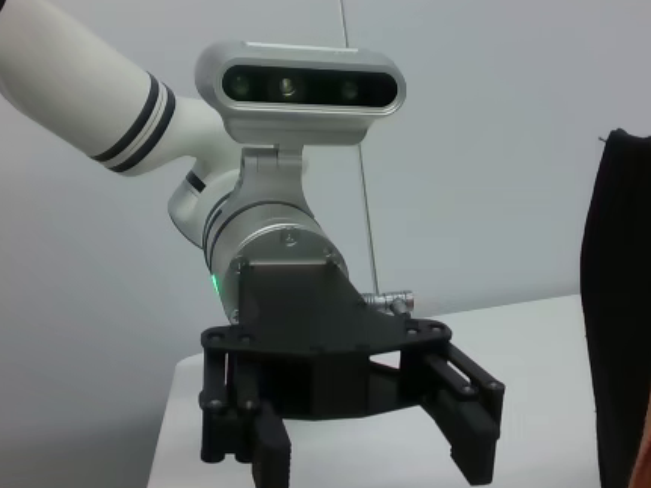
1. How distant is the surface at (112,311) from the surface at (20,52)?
39.8 cm.
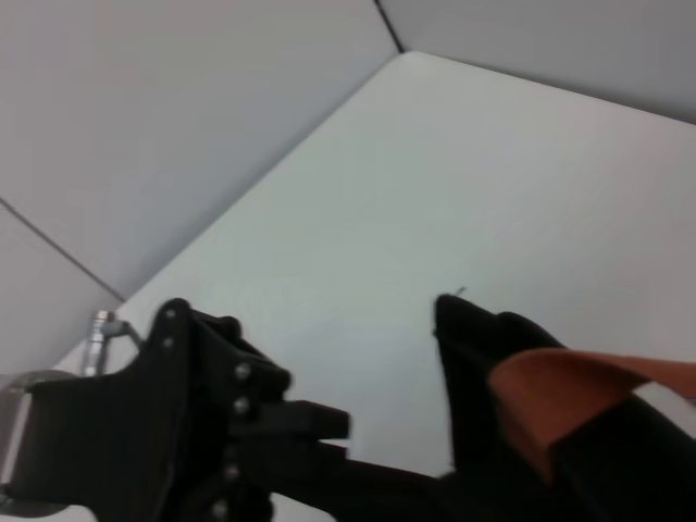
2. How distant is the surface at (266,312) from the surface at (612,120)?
30.5 cm.
